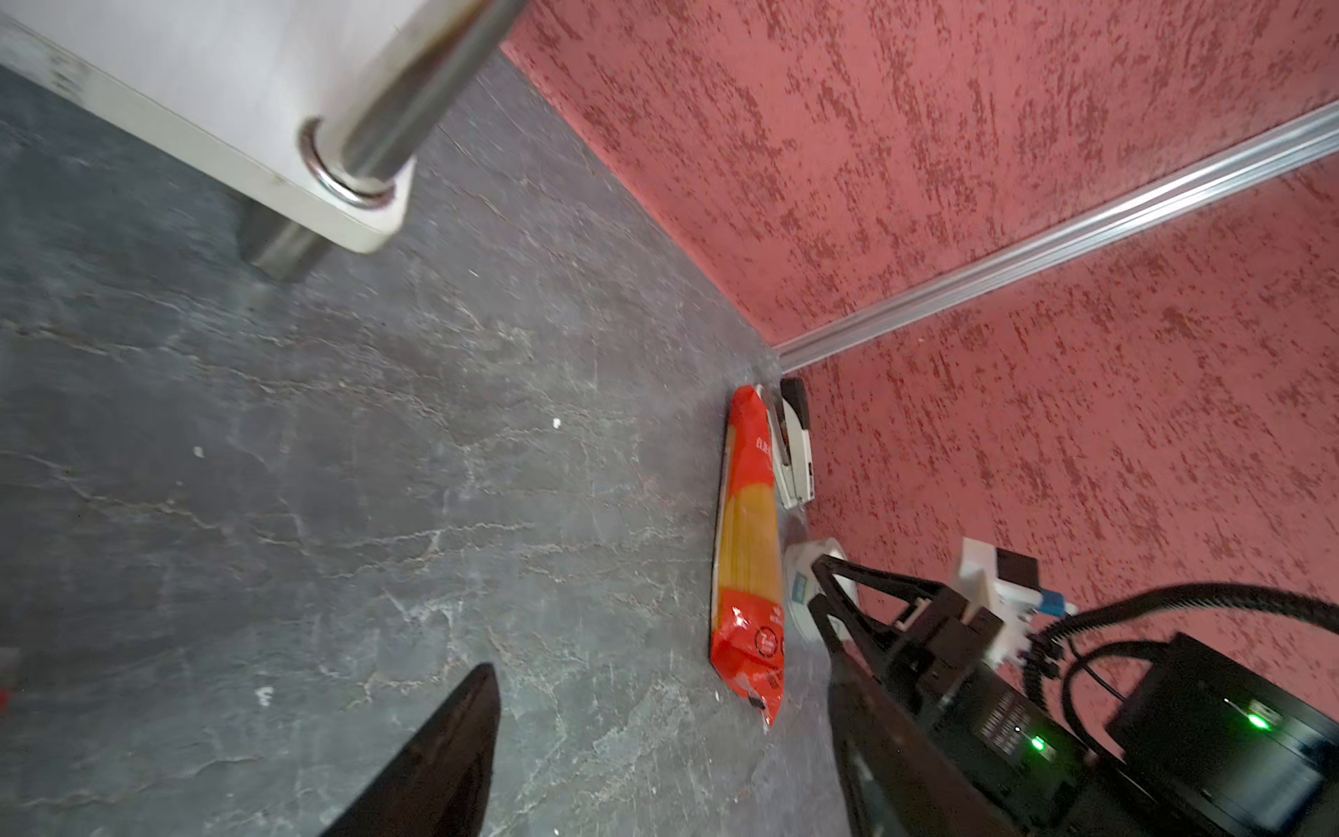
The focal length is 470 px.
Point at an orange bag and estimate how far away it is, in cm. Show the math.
Position in the image: (746, 570)
Endpoints: (746, 386), (746, 699)
Size in pixels = 699 - 386 = 313 px
Physical size ≈ 27.9 cm
Depth = focal length · physical size / size in pixels = 470 · 27.9 / 313 = 41.9 cm
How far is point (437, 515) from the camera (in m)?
0.223
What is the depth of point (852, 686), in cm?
8.3
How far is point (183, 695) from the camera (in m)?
0.142
